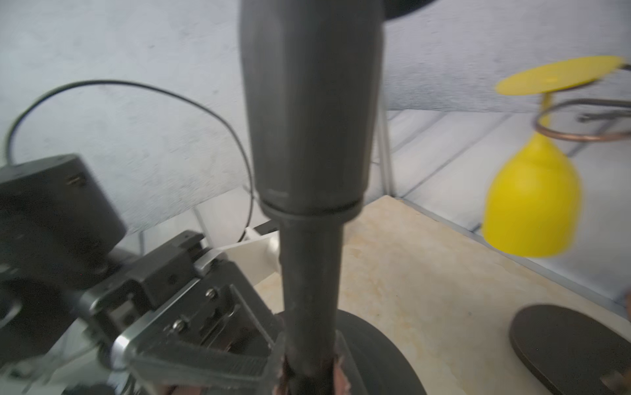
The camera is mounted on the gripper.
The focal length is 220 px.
Operator: Where along the depth axis is point x=179, y=218, counting from the camera?
Robot: 53.4 cm.
Operator: Where along the depth axis is point x=454, y=27, counting from the camera?
Robot: 40.1 cm.
Operator: Where along the depth axis is point x=262, y=151, counting from the camera?
Robot: 4.5 cm.
Operator: Where along the depth axis is point x=464, y=102, counting from the camera?
Robot: 43.7 cm.
Operator: Where along the depth axis is point x=204, y=250, counting from the camera?
Robot: 15.3 cm.
Operator: Where along the depth axis is point x=463, y=374, counting from the camera?
Robot: 31.9 cm.
Operator: How far off is point x=171, y=282 from whoever took this picture?
Robot: 12.9 cm.
